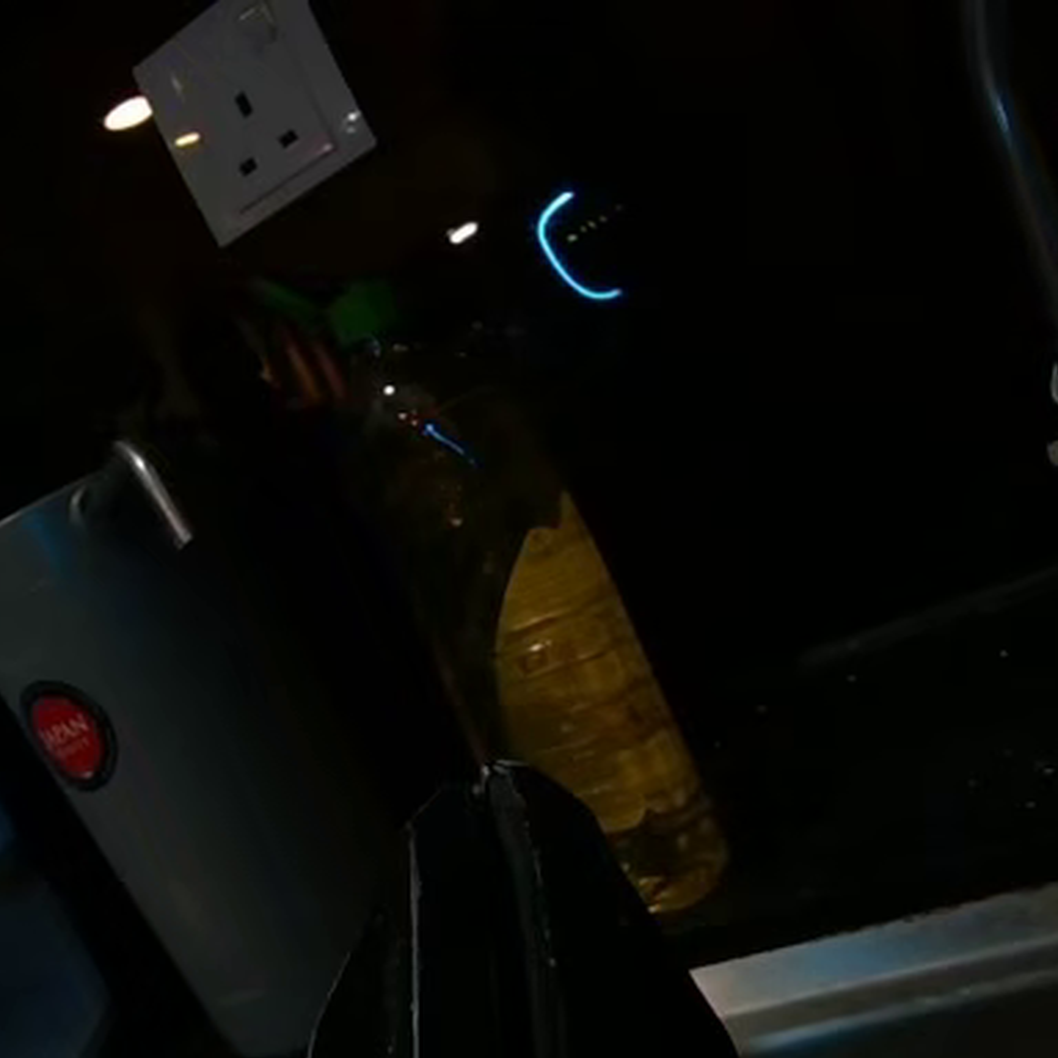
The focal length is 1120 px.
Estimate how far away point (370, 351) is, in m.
0.420
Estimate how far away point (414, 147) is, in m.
0.461
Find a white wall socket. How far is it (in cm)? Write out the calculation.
Pixel: (260, 117)
Endpoints: (168, 150), (334, 63)
Size in pixels = √((334 - 168)² + (150 - 63)²) = 187 px
Physical size ≈ 8.2 cm
Distance from the camera = focal length · physical size / size in pixels = 1120 · 8.2 / 187 = 49.1 cm
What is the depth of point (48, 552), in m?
0.423
